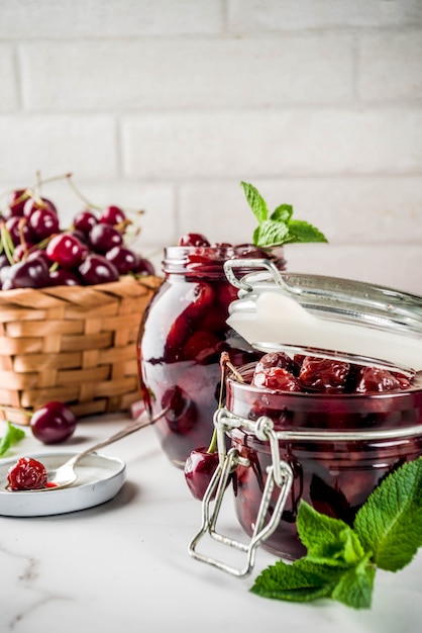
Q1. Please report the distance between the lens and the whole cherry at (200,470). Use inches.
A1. It's roughly 21.6 inches from the lens.

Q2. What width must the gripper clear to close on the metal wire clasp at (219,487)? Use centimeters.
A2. I'd say 3.2 centimeters.

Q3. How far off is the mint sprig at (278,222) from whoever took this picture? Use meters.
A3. I'd estimate 0.600 meters.

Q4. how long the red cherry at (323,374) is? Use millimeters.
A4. My estimate is 21 millimeters.

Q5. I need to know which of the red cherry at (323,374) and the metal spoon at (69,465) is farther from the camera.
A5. The metal spoon is deeper.

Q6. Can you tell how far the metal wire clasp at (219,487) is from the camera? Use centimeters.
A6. 51.1 centimeters.

